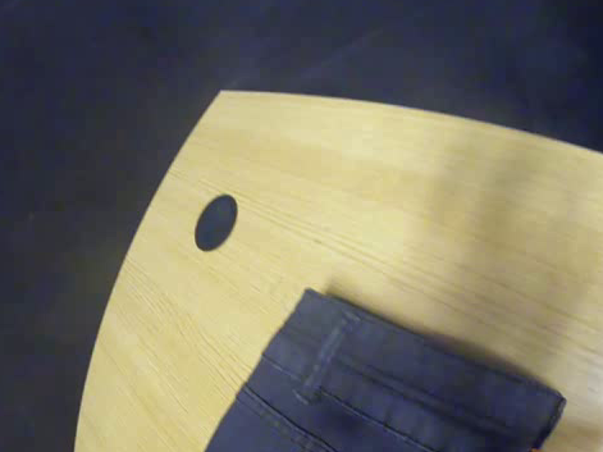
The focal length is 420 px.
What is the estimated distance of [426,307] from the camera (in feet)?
0.695

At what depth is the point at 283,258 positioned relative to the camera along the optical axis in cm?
29.5

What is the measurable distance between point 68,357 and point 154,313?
0.173m

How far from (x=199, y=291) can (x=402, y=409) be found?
216 millimetres

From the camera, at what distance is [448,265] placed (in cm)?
21.5

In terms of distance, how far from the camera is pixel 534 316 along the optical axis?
174 millimetres

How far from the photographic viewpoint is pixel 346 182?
29.0cm

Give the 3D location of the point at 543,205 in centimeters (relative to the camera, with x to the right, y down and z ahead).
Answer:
(13.0, -1.7, 19.5)

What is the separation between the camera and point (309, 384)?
0.730 ft

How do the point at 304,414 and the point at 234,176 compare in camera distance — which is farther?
the point at 234,176

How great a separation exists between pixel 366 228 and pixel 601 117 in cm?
64.0

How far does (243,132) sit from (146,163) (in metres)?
0.126

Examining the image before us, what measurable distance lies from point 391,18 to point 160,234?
39.2 cm

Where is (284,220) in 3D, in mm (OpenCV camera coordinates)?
(-13, -5, 311)

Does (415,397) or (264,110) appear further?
(264,110)

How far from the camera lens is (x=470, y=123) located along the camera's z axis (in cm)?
25.1

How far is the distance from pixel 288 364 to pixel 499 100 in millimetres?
557

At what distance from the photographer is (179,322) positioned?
346mm

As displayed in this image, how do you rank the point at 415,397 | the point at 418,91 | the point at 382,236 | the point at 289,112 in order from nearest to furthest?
the point at 415,397, the point at 382,236, the point at 289,112, the point at 418,91

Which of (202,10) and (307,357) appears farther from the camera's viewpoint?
(202,10)

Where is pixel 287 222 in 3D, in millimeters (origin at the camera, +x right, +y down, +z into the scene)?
(-11, -4, 309)

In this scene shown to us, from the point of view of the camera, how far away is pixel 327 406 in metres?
0.210

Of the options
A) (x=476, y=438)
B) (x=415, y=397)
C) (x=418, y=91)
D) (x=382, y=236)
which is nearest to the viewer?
(x=476, y=438)
